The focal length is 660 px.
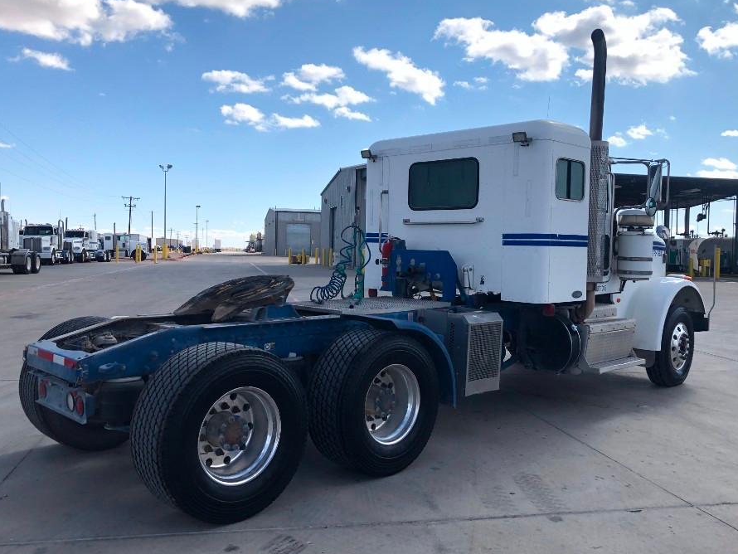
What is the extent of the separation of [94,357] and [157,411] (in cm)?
63

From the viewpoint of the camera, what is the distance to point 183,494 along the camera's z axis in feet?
12.0

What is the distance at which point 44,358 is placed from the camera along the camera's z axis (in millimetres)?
4345

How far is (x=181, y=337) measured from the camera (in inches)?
166

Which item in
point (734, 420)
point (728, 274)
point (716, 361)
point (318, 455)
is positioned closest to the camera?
point (318, 455)

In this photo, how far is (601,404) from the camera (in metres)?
7.12

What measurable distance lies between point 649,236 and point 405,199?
2.64 m

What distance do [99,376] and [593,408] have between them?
503 cm

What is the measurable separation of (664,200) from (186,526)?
5700 millimetres

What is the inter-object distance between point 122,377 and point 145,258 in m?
58.4

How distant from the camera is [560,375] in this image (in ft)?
28.6

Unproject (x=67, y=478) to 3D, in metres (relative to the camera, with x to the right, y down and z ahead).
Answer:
(-2.12, 1.42, 4.62)

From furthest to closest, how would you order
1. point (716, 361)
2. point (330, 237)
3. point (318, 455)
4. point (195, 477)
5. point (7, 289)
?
1. point (330, 237)
2. point (7, 289)
3. point (716, 361)
4. point (318, 455)
5. point (195, 477)

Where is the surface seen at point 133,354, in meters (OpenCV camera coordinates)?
(-1.46, 0.48, 4.06)

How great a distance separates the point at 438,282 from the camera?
6455mm

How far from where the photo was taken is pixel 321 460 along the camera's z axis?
512cm

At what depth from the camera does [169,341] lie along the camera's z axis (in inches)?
165

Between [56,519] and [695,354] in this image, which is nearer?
[56,519]

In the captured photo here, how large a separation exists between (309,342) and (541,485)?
6.35 ft

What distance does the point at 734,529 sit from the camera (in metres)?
4.01

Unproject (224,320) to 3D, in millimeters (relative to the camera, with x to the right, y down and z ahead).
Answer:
(-1096, 330, 4968)

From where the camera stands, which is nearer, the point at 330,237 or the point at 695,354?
the point at 695,354

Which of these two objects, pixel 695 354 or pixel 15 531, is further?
pixel 695 354
